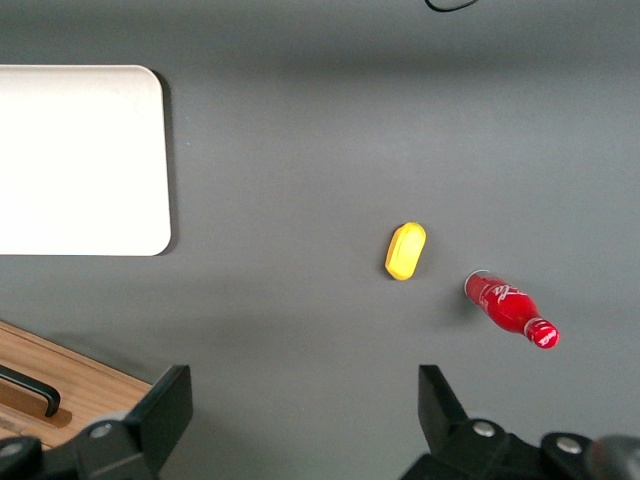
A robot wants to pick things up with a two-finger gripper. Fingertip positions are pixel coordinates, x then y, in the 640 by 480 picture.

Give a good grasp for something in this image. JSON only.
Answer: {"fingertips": [[377, 257], [427, 244]]}

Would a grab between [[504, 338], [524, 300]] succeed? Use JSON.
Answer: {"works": false, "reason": "slips"}

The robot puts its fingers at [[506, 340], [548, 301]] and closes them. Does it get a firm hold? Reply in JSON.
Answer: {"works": true}

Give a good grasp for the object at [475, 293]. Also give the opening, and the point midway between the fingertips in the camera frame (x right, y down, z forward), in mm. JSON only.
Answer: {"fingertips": [[517, 346], [543, 303]], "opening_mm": 55, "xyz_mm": [228, 94, 424]}

